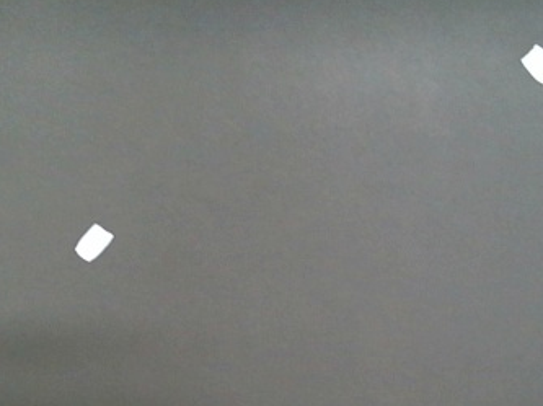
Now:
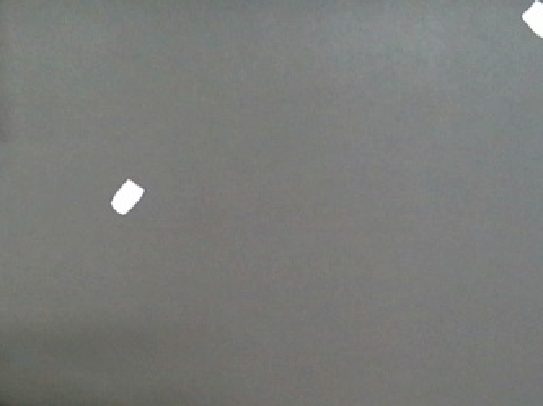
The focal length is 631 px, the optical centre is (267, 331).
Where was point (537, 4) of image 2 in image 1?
[537, 48]
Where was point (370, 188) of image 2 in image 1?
[359, 237]
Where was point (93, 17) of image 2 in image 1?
[59, 46]
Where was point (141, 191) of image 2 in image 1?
[109, 236]
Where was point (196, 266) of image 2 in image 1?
[169, 319]
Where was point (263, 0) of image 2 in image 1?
[246, 35]
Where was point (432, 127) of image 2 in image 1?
[426, 175]
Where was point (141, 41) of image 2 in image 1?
[111, 74]
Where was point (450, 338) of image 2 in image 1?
[442, 397]
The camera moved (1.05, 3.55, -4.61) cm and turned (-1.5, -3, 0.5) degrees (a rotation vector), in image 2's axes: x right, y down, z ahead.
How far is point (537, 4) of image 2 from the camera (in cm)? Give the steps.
Same point in image 1: (537, 48)
Lens distortion: small
Without the rotation = (537, 48) rotated by (1.5, 3, -0.5) degrees = (578, 18)
Shift in x = 578 - 537 = 41 px
Pixels from centre = 578 - 267 = 311 px
Depth = (focal length * move right - pixels from centre * move ahead) / shift = (631 * 1.05 - 311 * (-4.61)) / 41 = (662.55 - (-1433.71)) / 41 = 2096.26 / 41 = 51.1 cm
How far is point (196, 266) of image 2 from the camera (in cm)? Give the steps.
Same point in image 1: (169, 319)
Lens distortion: small
Without the rotation = (169, 319) rotated by (1.5, 3, -0.5) degrees = (202, 303)
Shift in y = 303 - 266 = 37 px
Pixels from centre = 303 - 331 = -28 px
Depth = (focal length * move down - pixels from centre * move ahead) / shift = (631 * 3.55 - (-28) * (-4.61)) / 37 = (2240.05 - 129.08) / 37 = 2110.97 / 37 = 57.1 cm
